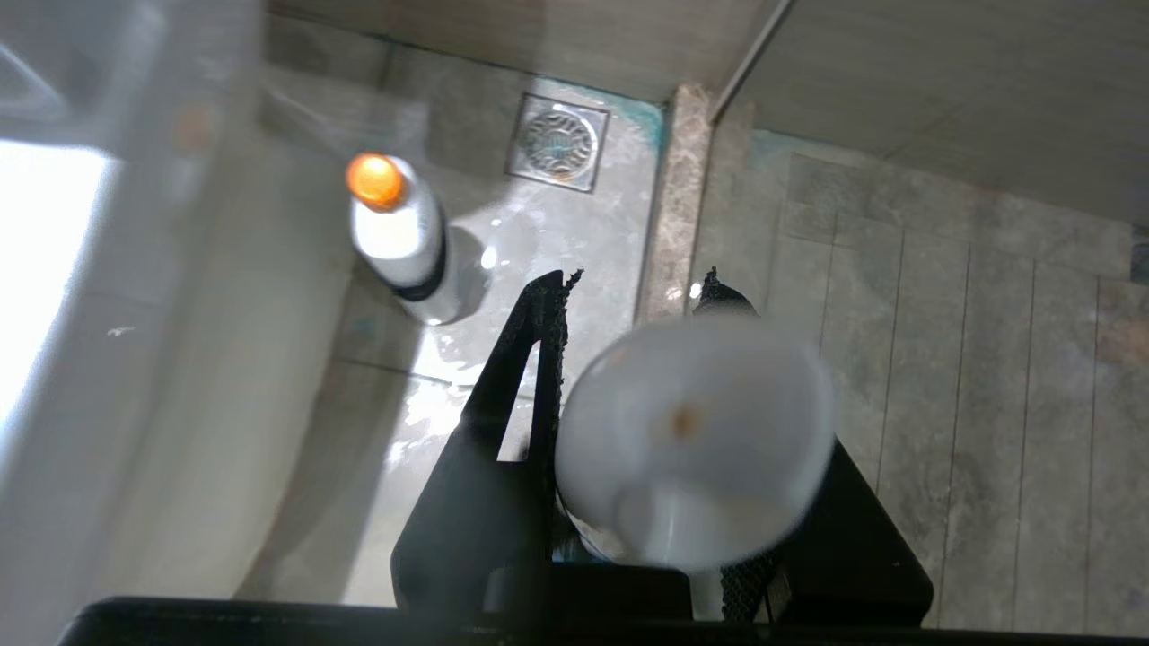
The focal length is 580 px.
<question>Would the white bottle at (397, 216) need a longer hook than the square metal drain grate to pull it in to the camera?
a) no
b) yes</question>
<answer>a</answer>
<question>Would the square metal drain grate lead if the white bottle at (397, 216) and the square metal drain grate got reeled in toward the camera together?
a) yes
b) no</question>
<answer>b</answer>
